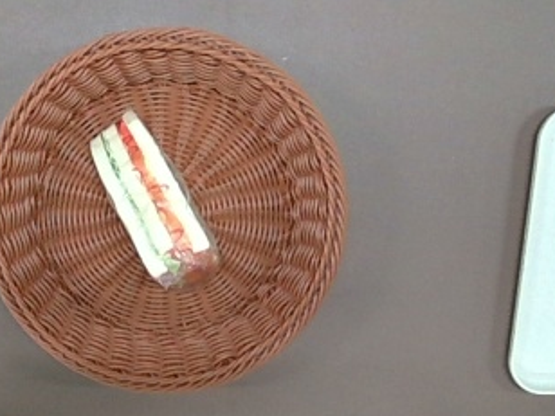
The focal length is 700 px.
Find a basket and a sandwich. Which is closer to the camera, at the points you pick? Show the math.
Basket: at (35, 294), depth ≈ 58.6 cm
Sandwich: at (152, 202), depth ≈ 51.1 cm
Compare the depths: 51.1 < 58.6
Closer: sandwich
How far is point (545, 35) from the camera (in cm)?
59.5
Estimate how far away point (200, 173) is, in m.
0.59
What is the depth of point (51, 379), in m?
0.64
